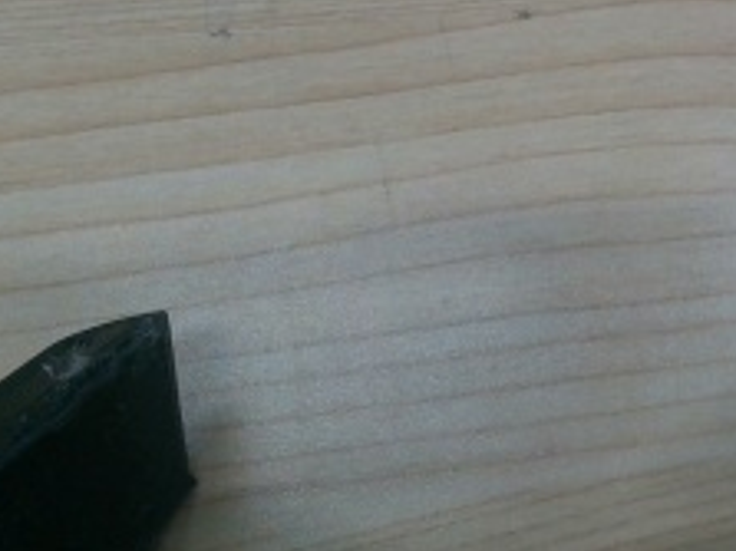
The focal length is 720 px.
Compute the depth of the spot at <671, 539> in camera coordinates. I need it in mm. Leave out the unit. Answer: 85
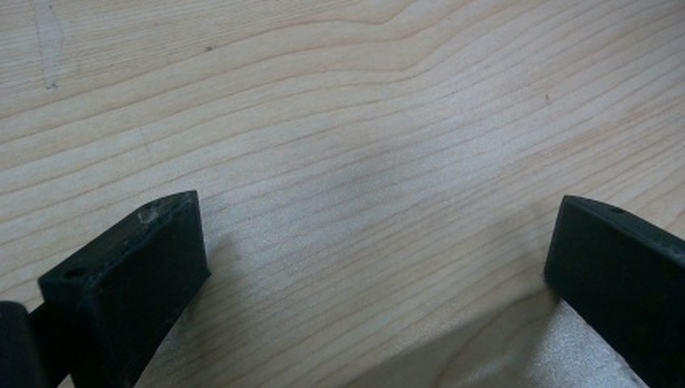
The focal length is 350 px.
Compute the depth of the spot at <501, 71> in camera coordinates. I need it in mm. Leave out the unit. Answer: 125
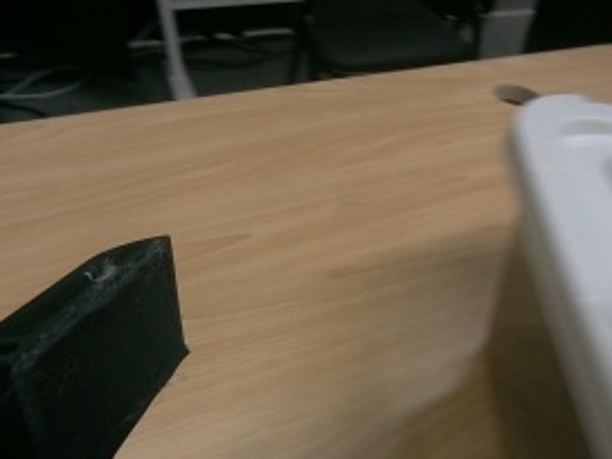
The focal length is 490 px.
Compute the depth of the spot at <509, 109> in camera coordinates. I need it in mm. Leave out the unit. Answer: 467
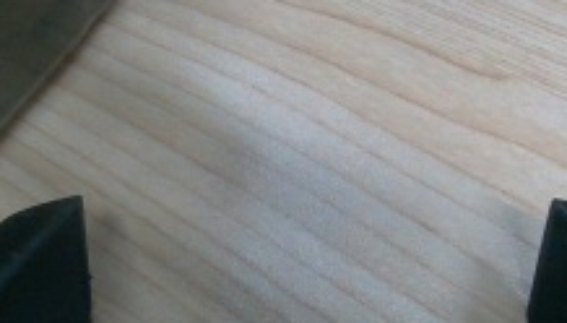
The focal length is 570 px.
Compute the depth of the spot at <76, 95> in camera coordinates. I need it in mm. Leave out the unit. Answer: 124
